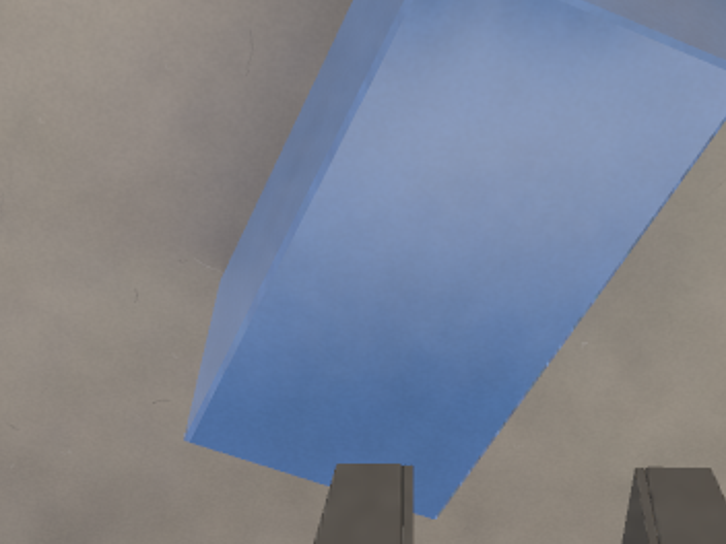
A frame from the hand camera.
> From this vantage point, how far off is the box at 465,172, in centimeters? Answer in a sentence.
The range from the camera to the box at 465,172 is 15.2 centimeters.
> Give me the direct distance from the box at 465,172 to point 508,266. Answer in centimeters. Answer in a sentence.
The actual distance between the box at 465,172 and point 508,266 is close to 1.6 centimeters.
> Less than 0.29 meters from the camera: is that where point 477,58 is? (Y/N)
Y
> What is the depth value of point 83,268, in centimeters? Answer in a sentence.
The camera is separated from point 83,268 by 21.7 centimeters.
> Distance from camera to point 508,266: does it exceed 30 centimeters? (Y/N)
N
